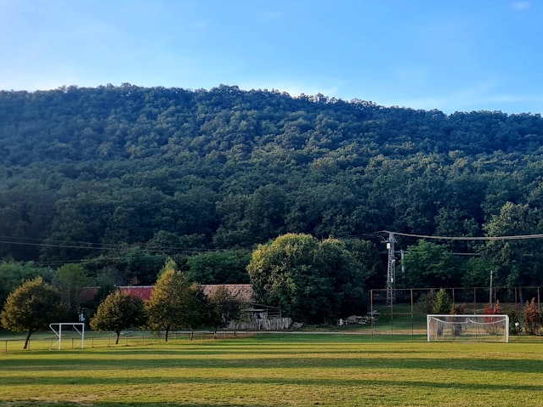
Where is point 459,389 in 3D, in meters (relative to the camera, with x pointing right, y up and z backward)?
(5.26, -5.21, -17.36)

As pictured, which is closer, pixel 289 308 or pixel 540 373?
pixel 540 373

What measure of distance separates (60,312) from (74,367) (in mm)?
19140

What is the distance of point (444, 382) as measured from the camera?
18862 millimetres

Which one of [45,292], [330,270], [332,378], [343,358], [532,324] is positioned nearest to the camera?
[332,378]

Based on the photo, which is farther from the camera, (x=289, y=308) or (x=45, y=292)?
(x=289, y=308)

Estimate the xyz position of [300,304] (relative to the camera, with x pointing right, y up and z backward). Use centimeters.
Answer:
(327, -1135, -7024)

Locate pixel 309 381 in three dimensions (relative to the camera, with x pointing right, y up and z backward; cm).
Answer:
(120, -554, -1946)

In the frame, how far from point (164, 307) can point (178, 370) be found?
2508 cm

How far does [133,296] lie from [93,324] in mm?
5955

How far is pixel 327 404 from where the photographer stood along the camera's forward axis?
49.2ft

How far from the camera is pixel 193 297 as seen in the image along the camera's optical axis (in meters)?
50.4

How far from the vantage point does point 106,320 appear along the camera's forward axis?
48.7 meters

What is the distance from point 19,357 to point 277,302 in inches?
1621

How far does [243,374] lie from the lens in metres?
22.0

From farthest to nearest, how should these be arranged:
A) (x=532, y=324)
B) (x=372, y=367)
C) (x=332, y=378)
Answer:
1. (x=532, y=324)
2. (x=372, y=367)
3. (x=332, y=378)

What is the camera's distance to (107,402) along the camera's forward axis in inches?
620

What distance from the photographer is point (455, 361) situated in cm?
2636

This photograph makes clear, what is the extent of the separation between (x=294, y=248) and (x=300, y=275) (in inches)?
149

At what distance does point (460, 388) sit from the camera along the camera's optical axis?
17527 millimetres

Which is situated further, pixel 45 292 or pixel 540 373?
pixel 45 292

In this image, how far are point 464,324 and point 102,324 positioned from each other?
2792cm

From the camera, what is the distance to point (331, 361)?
26.7 meters
